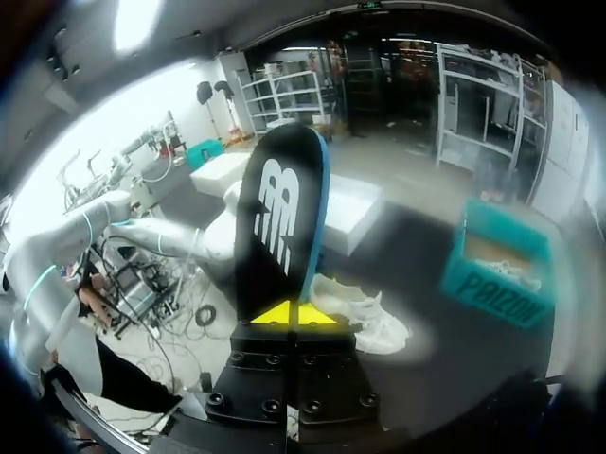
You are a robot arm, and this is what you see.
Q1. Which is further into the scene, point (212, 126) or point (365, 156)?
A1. point (212, 126)

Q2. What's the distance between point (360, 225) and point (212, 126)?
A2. 4.56 m

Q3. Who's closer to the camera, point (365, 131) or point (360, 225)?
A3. point (360, 225)

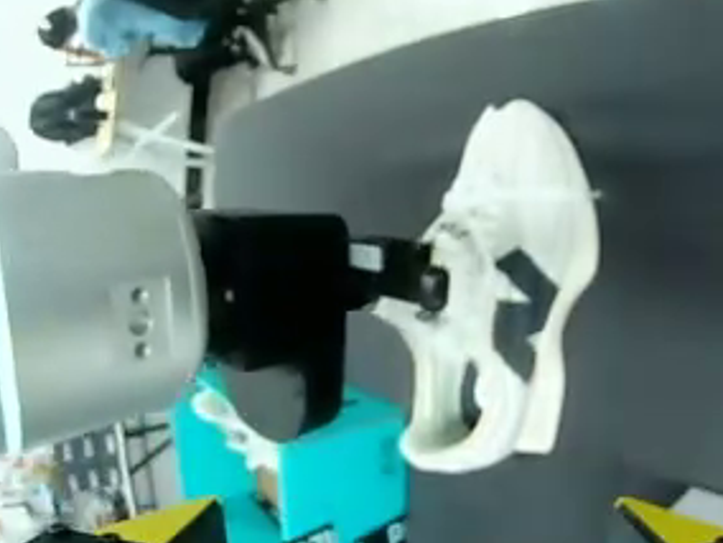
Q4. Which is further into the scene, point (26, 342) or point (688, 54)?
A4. point (688, 54)

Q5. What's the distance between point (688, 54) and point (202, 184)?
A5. 3.21 m

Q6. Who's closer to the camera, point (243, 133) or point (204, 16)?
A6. point (243, 133)

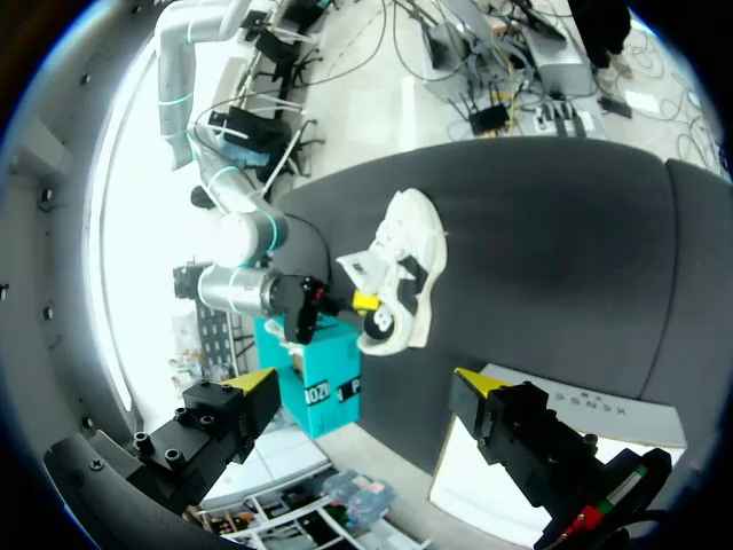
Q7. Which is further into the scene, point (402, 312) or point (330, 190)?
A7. point (330, 190)

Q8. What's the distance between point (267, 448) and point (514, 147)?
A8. 3.61 m

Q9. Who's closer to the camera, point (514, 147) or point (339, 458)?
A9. point (514, 147)

